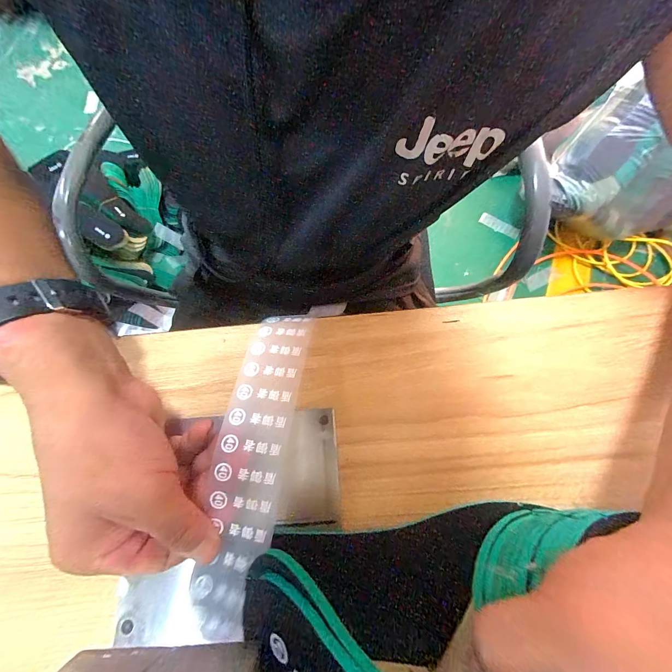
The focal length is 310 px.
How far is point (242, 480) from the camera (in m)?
0.19
